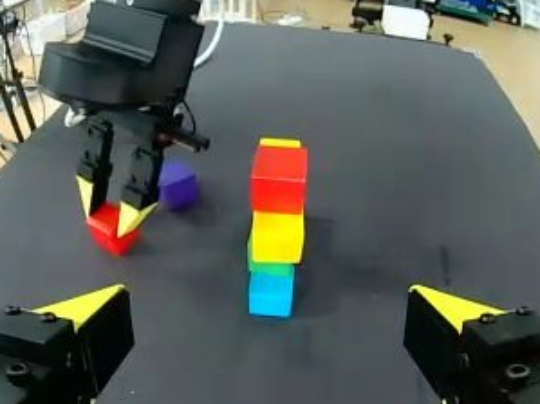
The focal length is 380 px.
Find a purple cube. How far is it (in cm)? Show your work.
Position in the image: (176, 179)
Opposite edges: (178, 161), (178, 210)
Size in pixels = 210 - 161 = 49 px
Actual size ≈ 4.6 cm
Depth = focal length · actual size / size in pixels = 380 · 4.6 / 49 = 35.7 cm
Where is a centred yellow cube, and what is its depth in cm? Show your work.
Position in the image: (277, 233)
Opposite edges: (251, 237), (304, 237)
Size in pixels = 304 - 251 = 53 px
Actual size ≈ 3.2 cm
Depth = focal length · actual size / size in pixels = 380 · 3.2 / 53 = 22.9 cm
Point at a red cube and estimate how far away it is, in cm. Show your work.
Position in the image: (280, 166)
Opposite edges: (276, 211), (281, 146)
Size in pixels = √((281 - 276)² + (211 - 146)²) = 65 px
Actual size ≈ 3.9 cm
Depth = focal length · actual size / size in pixels = 380 · 3.9 / 65 = 22.8 cm
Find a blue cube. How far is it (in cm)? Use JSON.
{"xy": [268, 293], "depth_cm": 25.4}
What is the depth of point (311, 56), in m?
0.616
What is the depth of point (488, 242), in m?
0.321
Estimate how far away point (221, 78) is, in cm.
54.7
